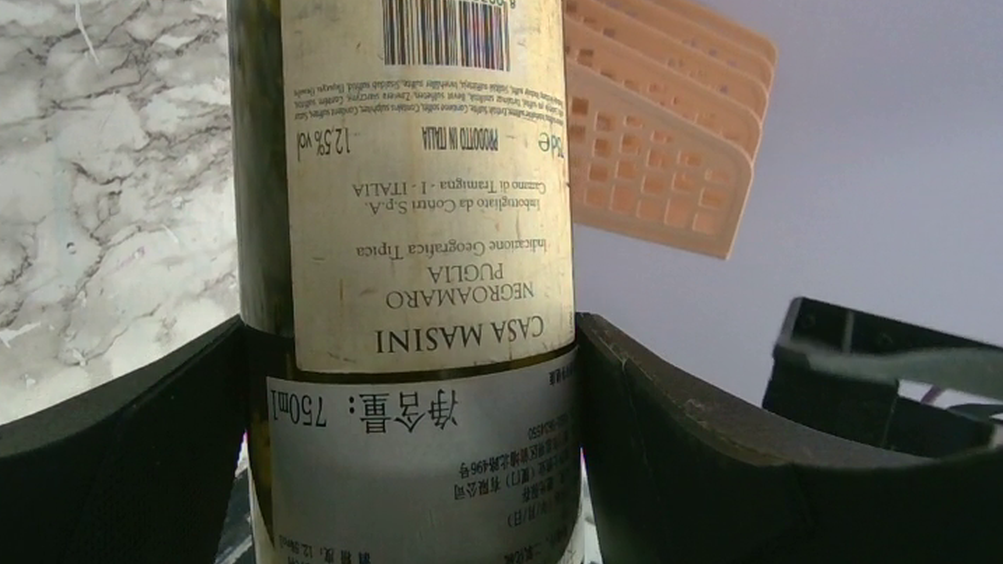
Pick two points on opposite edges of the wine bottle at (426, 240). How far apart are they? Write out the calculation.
Real size ≈ 6.4 cm
Edges: (239, 247), (569, 235)
Apparent size = √((569 − 239)² + (247 − 235)²) = 330 px
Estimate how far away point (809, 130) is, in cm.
68.2
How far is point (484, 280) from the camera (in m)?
0.106
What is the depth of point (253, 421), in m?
0.114
